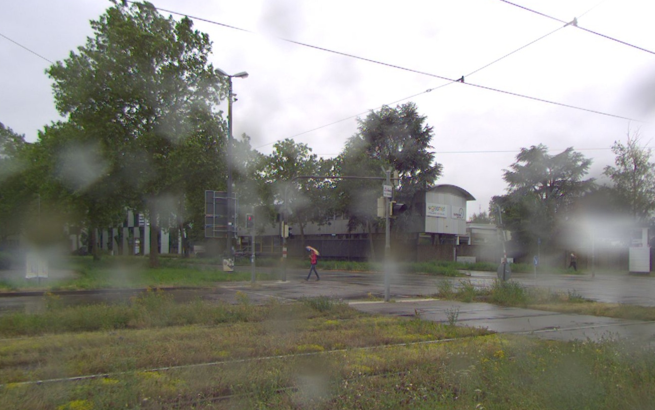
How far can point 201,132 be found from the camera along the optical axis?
31.9 meters

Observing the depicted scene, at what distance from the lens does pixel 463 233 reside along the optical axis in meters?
70.8

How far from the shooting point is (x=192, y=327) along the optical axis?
841 centimetres

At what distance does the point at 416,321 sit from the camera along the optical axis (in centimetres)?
886

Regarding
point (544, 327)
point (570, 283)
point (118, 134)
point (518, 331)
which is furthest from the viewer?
point (118, 134)

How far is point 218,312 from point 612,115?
7603mm

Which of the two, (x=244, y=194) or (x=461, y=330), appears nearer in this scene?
(x=461, y=330)

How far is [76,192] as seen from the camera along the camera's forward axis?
32.6m

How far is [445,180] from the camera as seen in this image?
203 feet

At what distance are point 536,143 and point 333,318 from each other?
7765 cm

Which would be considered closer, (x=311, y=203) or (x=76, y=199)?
(x=76, y=199)

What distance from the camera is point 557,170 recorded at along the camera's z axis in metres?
74.8

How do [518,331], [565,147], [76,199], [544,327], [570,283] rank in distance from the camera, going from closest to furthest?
[518,331] < [544,327] < [570,283] < [76,199] < [565,147]

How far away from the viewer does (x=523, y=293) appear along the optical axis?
15.2 metres

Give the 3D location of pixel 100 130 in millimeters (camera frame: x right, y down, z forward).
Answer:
(-14906, -4700, 32979)

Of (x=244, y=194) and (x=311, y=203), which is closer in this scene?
(x=311, y=203)

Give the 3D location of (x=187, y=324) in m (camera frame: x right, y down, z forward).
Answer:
(-2.53, 2.08, 8.82)

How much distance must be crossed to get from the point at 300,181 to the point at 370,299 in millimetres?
42402

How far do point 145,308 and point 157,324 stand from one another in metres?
1.33

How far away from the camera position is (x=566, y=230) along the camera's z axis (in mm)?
68639

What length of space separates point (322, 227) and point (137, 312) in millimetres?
61360

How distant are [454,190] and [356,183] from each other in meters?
18.7

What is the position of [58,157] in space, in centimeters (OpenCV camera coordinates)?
(-1740, -292, 3227)
